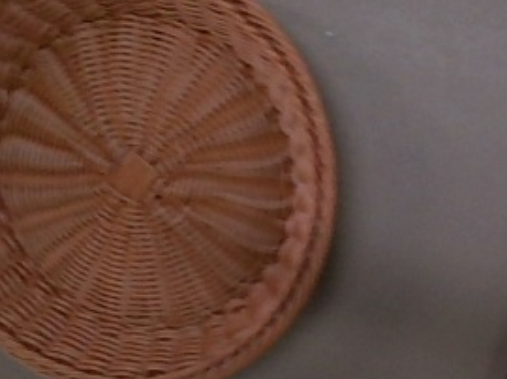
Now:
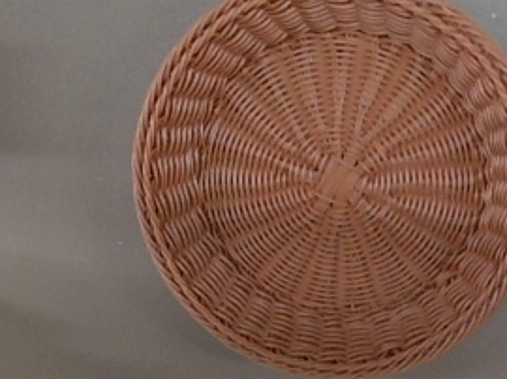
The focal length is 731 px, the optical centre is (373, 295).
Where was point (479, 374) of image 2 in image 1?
out of view
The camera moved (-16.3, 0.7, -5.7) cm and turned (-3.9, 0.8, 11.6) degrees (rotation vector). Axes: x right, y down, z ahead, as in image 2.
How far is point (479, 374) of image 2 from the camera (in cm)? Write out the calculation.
Match in image 1: out of view, so can't triangulate
Estimated depth ≈ 61.3 cm
